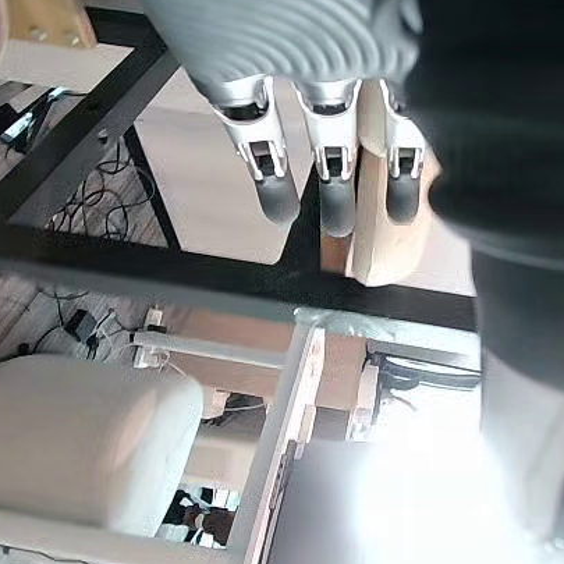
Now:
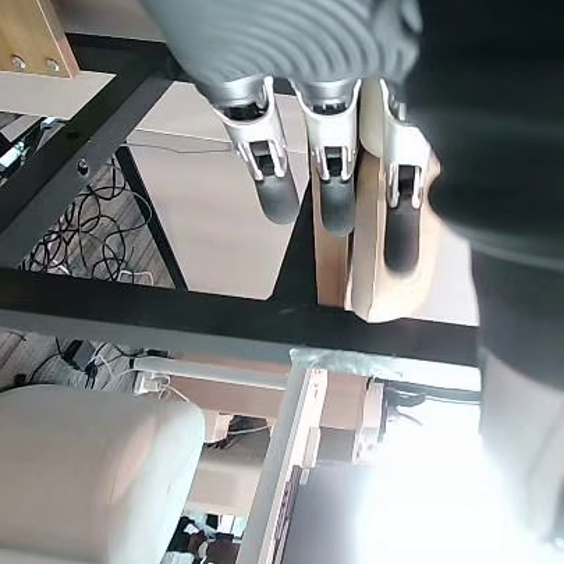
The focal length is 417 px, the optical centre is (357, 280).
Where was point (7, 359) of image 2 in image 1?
[10, 330]
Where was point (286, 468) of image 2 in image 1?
[281, 442]
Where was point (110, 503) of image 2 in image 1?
[111, 469]
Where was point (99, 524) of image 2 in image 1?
[100, 488]
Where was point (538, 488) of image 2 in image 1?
on the gripper
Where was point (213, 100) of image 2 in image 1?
on the gripper
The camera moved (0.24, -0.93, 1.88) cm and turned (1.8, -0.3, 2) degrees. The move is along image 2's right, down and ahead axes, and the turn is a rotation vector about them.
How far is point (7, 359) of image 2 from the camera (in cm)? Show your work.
In image 1: (10, 330)
Lens distortion: small
Corrected for the turn = (10, 330) rotated by (-1.8, 0.3, -2) degrees = (14, 355)
Disparity in x = 14 − 7 = 7 px, too small to triangulate
Depth ≈ 89.3 cm
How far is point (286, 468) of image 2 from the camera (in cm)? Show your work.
In image 1: (281, 442)
Lens distortion: small
Corrected for the turn = (281, 442) rotated by (-1.8, 0.3, -2) degrees = (288, 460)
Disparity in y = 460 − 468 = -8 px, too small to triangulate
Depth ≈ 80.8 cm
